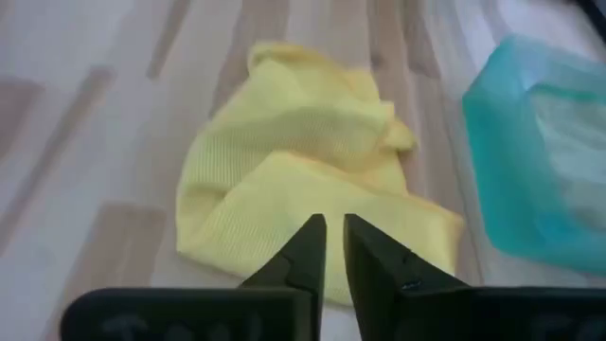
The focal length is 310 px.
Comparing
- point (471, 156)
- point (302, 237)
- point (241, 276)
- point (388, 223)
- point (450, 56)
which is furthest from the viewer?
point (450, 56)

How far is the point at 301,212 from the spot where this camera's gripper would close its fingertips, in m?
0.083

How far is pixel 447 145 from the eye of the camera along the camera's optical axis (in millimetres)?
272

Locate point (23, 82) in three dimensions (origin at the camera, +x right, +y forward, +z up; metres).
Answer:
(-0.184, 0.200, 0.059)

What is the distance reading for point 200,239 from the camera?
6.69 inches

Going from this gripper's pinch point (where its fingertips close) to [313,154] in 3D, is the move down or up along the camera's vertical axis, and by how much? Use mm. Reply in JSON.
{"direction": "up", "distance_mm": 31}

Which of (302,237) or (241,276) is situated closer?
(302,237)

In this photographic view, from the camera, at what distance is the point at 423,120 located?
28.1cm

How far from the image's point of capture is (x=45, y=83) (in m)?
0.204

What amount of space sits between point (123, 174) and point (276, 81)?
11.6 cm

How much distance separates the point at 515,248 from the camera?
0.741 ft

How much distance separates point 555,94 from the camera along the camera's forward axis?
0.935 feet

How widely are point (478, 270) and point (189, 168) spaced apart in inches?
8.24

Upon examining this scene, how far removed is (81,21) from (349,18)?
0.248 m

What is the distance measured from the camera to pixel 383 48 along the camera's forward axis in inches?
12.62

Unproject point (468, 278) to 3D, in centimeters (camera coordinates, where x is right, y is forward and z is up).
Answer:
(11.4, 21.2, -7.3)

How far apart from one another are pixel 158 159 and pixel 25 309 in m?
0.098

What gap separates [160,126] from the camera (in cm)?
21.1

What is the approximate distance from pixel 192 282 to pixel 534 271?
243mm

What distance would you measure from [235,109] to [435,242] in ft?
0.530

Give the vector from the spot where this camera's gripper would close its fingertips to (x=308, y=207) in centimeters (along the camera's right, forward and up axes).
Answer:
(-0.8, 8.4, -0.4)

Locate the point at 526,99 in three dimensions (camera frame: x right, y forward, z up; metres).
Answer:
(0.174, 0.238, 0.057)

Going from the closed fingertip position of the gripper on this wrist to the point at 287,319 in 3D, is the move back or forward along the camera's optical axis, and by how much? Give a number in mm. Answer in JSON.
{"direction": "back", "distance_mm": 74}

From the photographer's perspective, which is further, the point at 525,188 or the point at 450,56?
the point at 450,56

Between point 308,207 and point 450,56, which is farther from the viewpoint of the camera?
point 450,56

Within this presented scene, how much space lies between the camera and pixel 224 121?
7.93 inches

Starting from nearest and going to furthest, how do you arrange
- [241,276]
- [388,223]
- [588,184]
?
1. [241,276]
2. [388,223]
3. [588,184]
